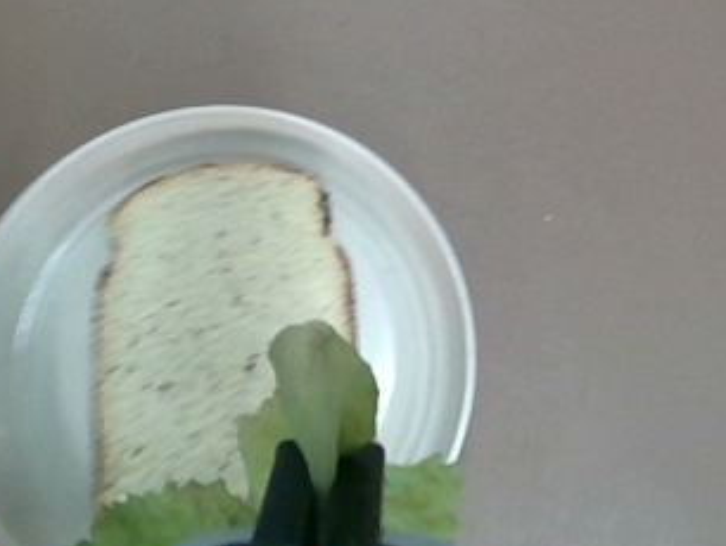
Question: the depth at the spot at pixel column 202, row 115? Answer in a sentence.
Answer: The estimated depth of the spot at pixel column 202, row 115 from the camera is 0.372 m.

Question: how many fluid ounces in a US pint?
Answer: 16 fluid ounces

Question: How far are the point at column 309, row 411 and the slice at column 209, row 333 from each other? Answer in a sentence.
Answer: The point at column 309, row 411 and the slice at column 209, row 333 sit about 0.211 m from each other.

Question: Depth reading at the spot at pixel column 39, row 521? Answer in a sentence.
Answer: In camera coordinates, the spot at pixel column 39, row 521 has a depth of 0.355 m.

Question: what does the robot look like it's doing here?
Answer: It looks like it's making a sandwich, with lettuce going onto bread.

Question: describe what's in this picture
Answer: A dark two-fingered gripper holds a piece of leafy green over a slice of bread on a pale round plate, which sits on a plain greyish-brown surface.

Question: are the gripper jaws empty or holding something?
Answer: They're holding something green and leafy.

